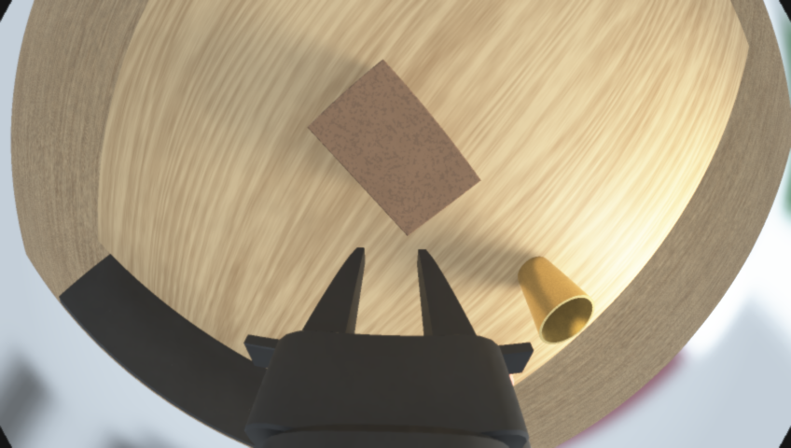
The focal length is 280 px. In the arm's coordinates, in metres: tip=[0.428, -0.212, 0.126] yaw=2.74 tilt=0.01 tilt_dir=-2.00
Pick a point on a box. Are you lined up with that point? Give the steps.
Box: pixel (395, 148)
Going straight down, the gripper lands at: (392, 197)
Gap right in the picture ≈ 0.000 m
Gap up in the picture ≈ 0.063 m
Picture right, in the arm's axes = (cos(yaw), sin(yaw)) = (cos(2.74), sin(2.74)) = (-0.920, 0.391)
Picture up, in the arm's axes = (-sin(yaw), cos(yaw)) = (-0.391, -0.920)
Move = gap right × picture right + gap up × picture up = 0.000 × (-0.920, 0.391) + 0.063 × (-0.391, -0.920) = (-0.025, -0.058) m
Target = tip + move = (0.428, -0.212) + (-0.025, -0.058) = (0.403, -0.270) m
Length of the move = √((-0.025)² + (-0.058)²) = 0.063 m
Lined up (within 0.02 m)? 0.063 ≥ 0.02, so no
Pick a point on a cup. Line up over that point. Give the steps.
Cup: pixel (549, 295)
Going straight down, the gripper lands at: (392, 197)
Gap right in the picture ≈ 0.161 m
Gap up in the picture ≈ -0.069 m
Picture right, in the arm's axes = (cos(yaw), sin(yaw)) = (cos(2.74), sin(2.74)) = (-0.920, 0.391)
Picture up, in the arm's axes = (-sin(yaw), cos(yaw)) = (-0.391, -0.920)
Move = gap right × picture right + gap up × picture up = 0.161 × (-0.920, 0.391) + (-0.069) × (-0.391, -0.920) = (-0.121, 0.126) m
Target = tip + move = (0.428, -0.212) + (-0.121, 0.126) = (0.307, -0.086) m
Length of the move = √((-0.121)² + 0.126²) = 0.175 m
Already lined up (within 0.02 m)? 0.175 ≥ 0.02, so no
